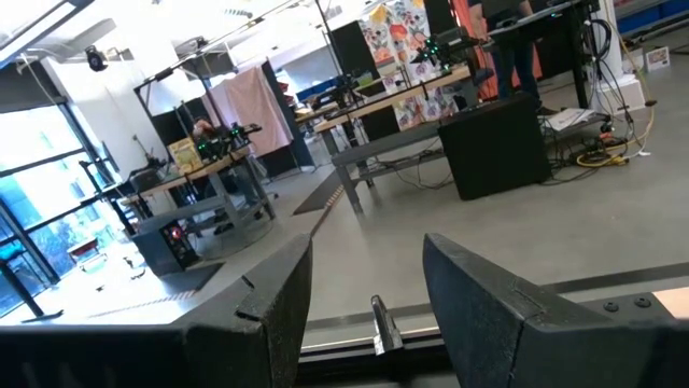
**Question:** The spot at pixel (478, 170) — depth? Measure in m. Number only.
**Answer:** 2.424

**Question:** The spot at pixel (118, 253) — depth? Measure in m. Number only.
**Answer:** 4.554

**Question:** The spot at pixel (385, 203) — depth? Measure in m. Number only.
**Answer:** 3.132

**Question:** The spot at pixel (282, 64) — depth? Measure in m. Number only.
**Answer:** 5.486

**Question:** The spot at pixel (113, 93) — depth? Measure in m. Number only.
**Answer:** 5.003

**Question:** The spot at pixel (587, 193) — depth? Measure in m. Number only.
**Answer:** 2.047

